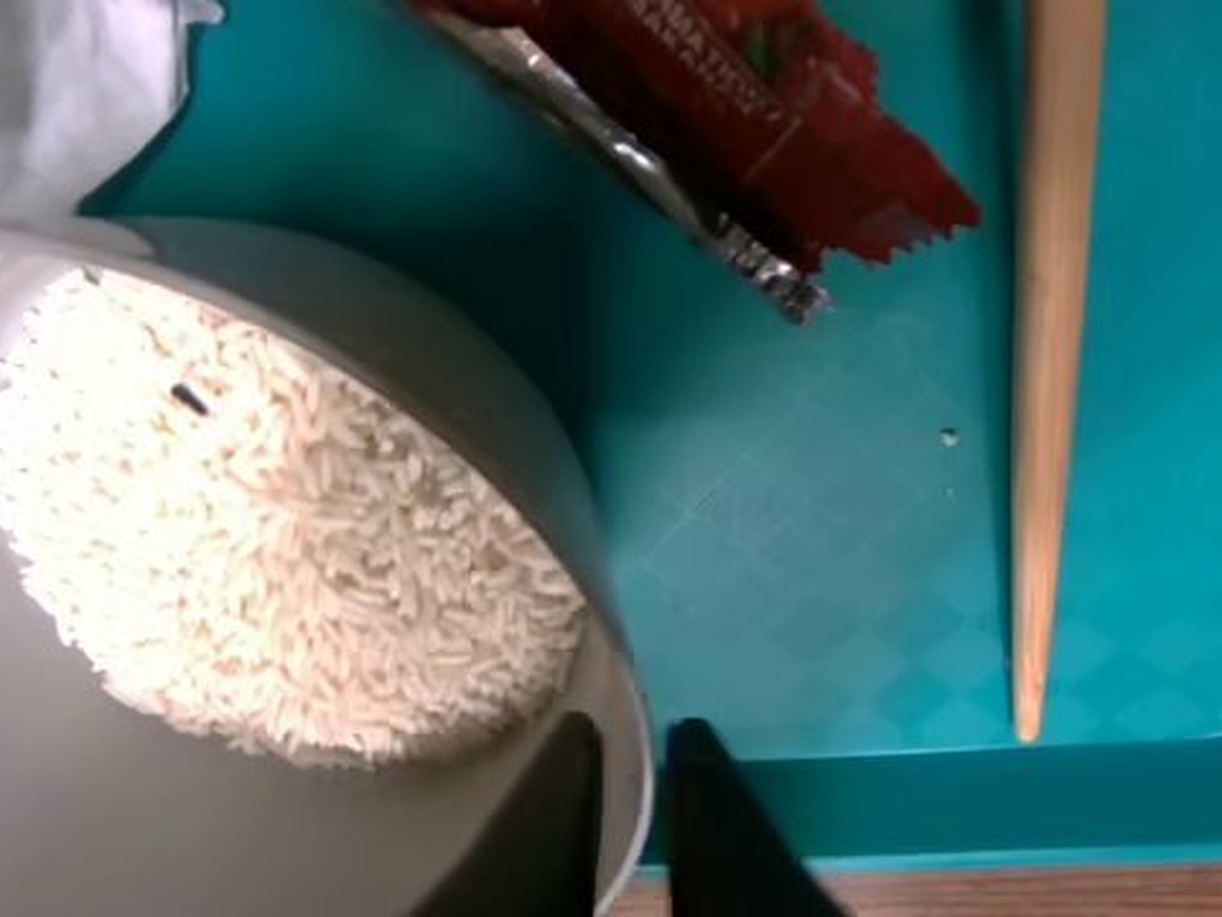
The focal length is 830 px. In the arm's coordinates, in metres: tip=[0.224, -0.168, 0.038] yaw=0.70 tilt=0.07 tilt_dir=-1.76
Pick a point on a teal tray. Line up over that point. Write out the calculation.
Teal tray: at (805, 518)
Spot straight below the gripper: (648, 536)
Gap right in the picture ≈ 0.025 m
Gap up in the picture ≈ 0.005 m
Picture right, in the arm's axes = (cos(yaw), sin(yaw)) = (cos(0.70), sin(0.70)) = (0.765, 0.644)
Picture up, in the arm's axes = (-sin(yaw), cos(yaw)) = (-0.644, 0.765)
Move = gap right · picture right + gap up · picture up = 0.025 · (0.765, 0.644) + 0.005 · (-0.644, 0.765) = (0.016, 0.020) m
New position = tip + move = (0.224, -0.168) + (0.016, 0.020) = (0.240, -0.148) m
Length of the move = √(0.016² + 0.020²) = 0.026 m
Lined up already (within 0.02 m)? 0.026 ≥ 0.02, so no
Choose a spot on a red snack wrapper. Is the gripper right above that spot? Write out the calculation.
Red snack wrapper: at (739, 85)
Spot straight below the gripper: (648, 536)
Gap right in the picture ≈ 0.009 m
Gap up in the picture ≈ 0.070 m
Picture right, in the arm's axes = (cos(yaw), sin(yaw)) = (cos(0.70), sin(0.70)) = (0.765, 0.644)
Picture up, in the arm's axes = (-sin(yaw), cos(yaw)) = (-0.644, 0.765)
Move = gap right · picture right + gap up · picture up = 0.009 · (0.765, 0.644) + 0.070 · (-0.644, 0.765) = (-0.038, 0.059) m
New position = tip + move = (0.224, -0.168) + (-0.038, 0.059) = (0.186, -0.109) m
Length of the move = √((-0.038)² + 0.059²) = 0.070 m
Lined up (within 0.02 m)? 0.070 ≥ 0.02, so no
